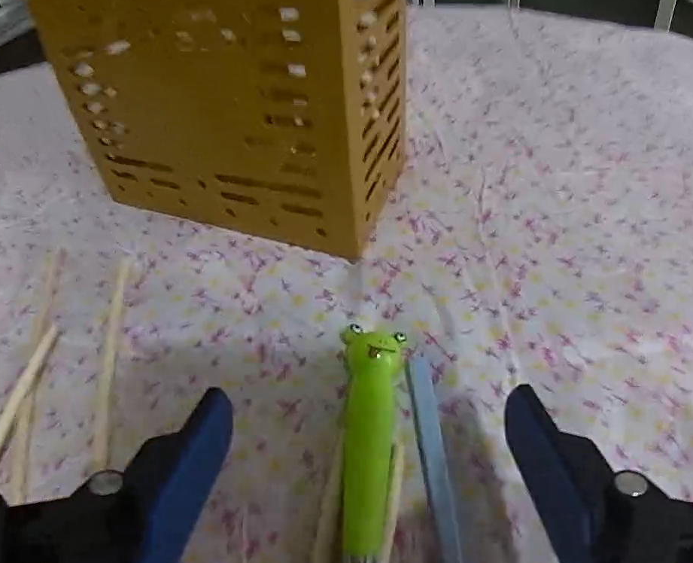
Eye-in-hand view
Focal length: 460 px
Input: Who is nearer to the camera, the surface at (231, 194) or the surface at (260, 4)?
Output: The surface at (260, 4).
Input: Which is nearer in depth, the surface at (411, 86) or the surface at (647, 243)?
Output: The surface at (647, 243).
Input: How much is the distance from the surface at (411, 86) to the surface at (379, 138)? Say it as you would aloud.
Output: Twelve centimetres.
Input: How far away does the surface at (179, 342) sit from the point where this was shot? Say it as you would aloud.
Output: Eighteen centimetres.
